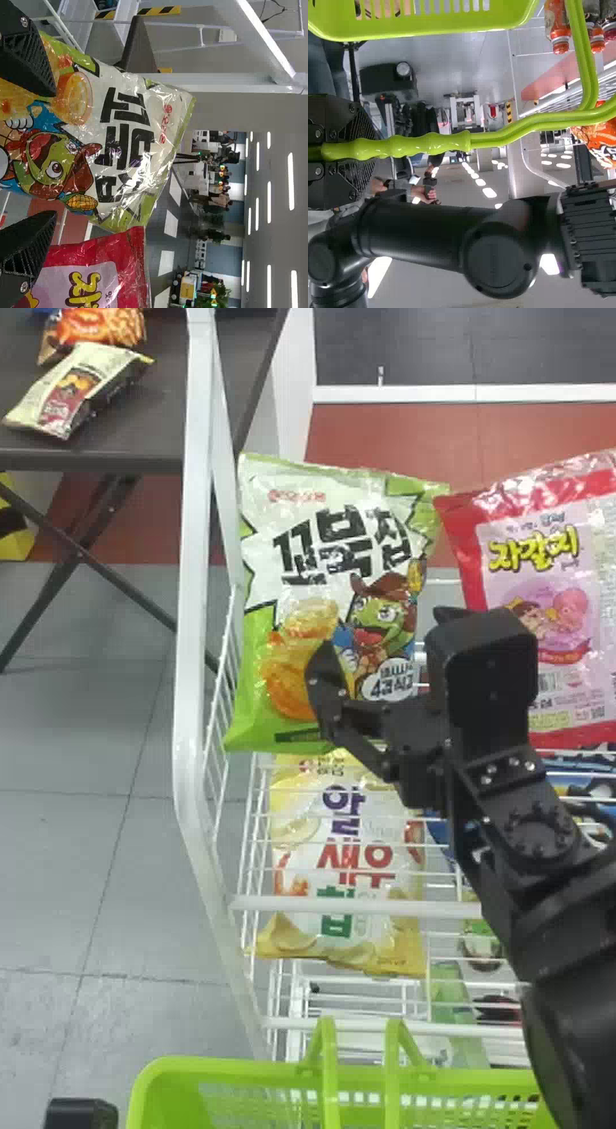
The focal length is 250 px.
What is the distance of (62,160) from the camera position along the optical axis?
21.4 centimetres

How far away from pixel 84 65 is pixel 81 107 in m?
0.037

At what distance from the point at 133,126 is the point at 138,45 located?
113.6cm

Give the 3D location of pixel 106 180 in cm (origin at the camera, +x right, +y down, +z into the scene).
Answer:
(-4.3, 2.3, 22.7)

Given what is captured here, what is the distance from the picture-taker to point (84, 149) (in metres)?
0.219

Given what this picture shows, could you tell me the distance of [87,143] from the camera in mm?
219

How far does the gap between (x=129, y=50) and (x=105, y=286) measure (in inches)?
43.94

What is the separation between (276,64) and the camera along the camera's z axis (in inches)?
8.73

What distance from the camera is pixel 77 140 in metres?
0.216

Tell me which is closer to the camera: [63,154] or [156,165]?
[63,154]

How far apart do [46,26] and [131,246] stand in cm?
193.2

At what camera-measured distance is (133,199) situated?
25.0cm

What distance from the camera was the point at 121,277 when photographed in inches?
8.44

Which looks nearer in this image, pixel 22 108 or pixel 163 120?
pixel 22 108

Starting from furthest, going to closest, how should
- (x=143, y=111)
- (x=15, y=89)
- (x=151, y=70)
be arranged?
(x=151, y=70)
(x=143, y=111)
(x=15, y=89)

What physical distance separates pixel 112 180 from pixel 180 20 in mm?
2053

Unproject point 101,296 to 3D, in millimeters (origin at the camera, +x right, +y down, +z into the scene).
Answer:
(-42, 114, 202)

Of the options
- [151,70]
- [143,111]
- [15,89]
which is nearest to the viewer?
[15,89]

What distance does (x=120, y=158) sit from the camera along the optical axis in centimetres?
23.0

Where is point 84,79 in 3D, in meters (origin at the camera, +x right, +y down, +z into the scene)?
(-0.060, -0.064, 0.217)

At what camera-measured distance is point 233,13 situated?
182 mm

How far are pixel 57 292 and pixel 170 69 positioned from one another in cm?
180.0

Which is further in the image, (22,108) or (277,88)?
(277,88)
